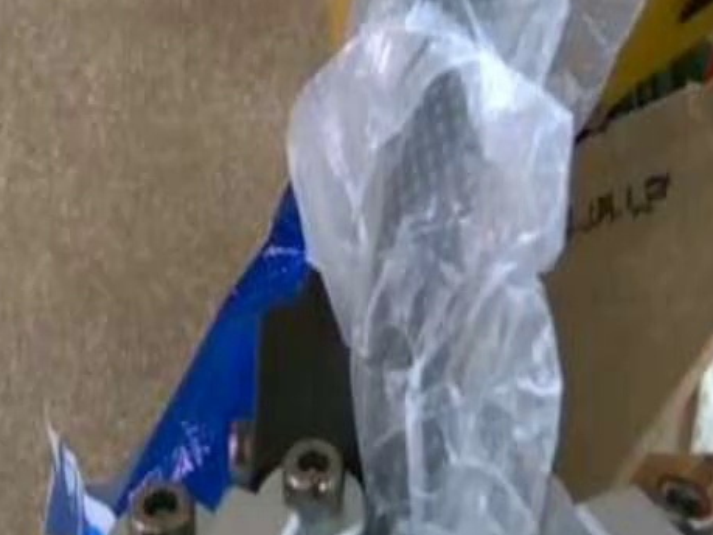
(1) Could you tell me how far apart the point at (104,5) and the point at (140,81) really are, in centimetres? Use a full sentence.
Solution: The segment joining the point at (104,5) and the point at (140,81) has a length of 5.3 centimetres.
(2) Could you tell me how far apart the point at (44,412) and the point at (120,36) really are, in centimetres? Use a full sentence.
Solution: The segment joining the point at (44,412) and the point at (120,36) has a length of 20.0 centimetres.
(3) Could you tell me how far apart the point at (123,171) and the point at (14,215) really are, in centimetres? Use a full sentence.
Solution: The segment joining the point at (123,171) and the point at (14,215) has a length of 6.9 centimetres.
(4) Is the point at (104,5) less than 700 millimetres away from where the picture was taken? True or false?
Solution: True.
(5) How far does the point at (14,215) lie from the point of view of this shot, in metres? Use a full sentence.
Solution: Seen from the camera, the point at (14,215) lies at a depth of 0.451 metres.
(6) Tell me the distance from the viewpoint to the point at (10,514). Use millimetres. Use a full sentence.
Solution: The point at (10,514) has a depth from the camera of 397 millimetres.
